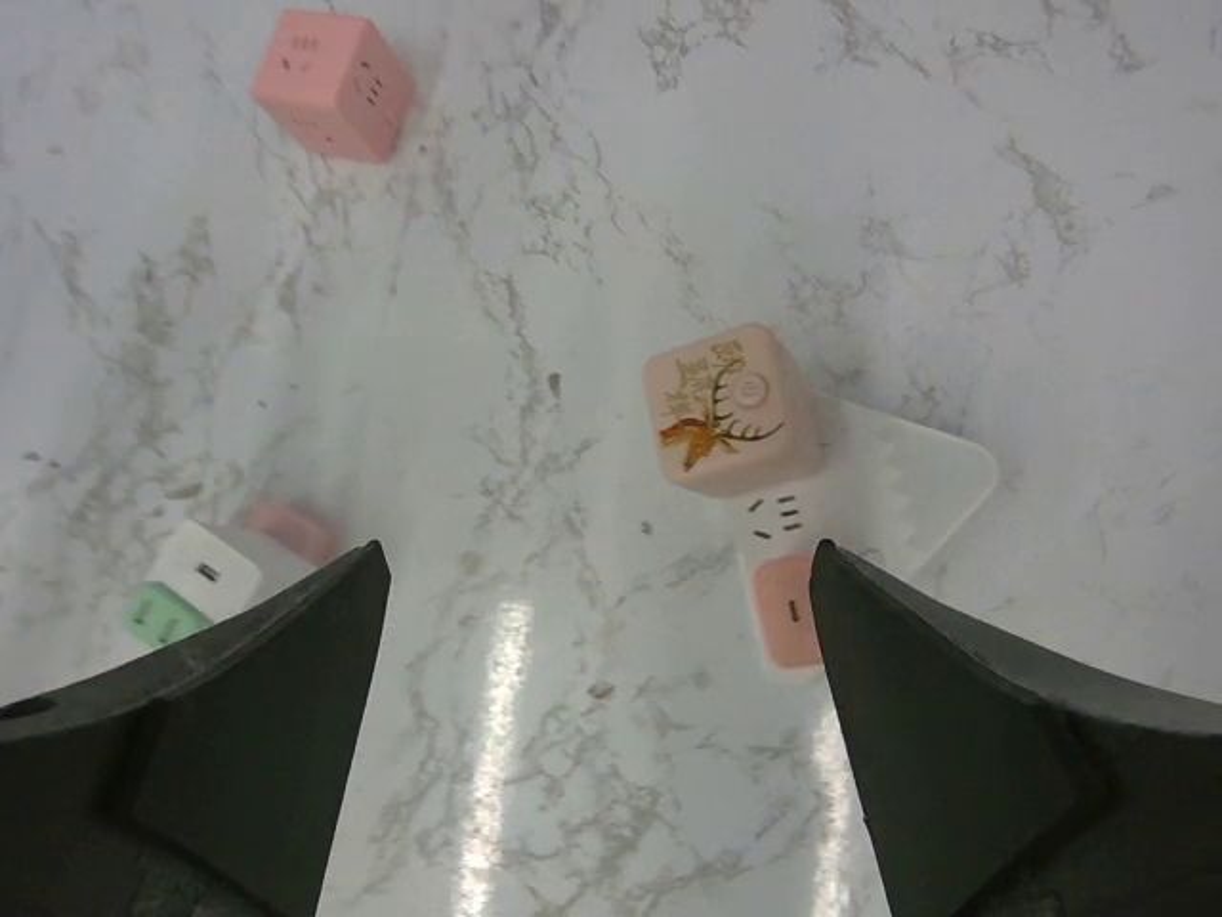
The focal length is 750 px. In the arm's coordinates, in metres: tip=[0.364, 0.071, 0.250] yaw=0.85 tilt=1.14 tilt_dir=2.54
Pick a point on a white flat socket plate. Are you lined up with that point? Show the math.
White flat socket plate: pixel (915, 493)
Going straight down, the gripper lands at: (726, 618)
Offset right in the image: about 0.087 m
Offset up in the image: about 0.047 m
Image right, in the arm's axes = (cos(yaw), sin(yaw)) = (cos(0.85), sin(0.85)) = (0.660, 0.751)
Image up, in the arm's axes = (-sin(yaw), cos(yaw)) = (-0.751, 0.660)
Move = offset right * image right + offset up * image up = 0.087 * (0.660, 0.751) + 0.047 * (-0.751, 0.660) = (0.022, 0.096) m
Target = tip + move = (0.364, 0.071) + (0.022, 0.096) = (0.386, 0.167) m
Length of the move = sqrt(0.022^2 + 0.096^2) = 0.098 m
Lined up (within 0.02 m)? 0.098 >= 0.02, so no
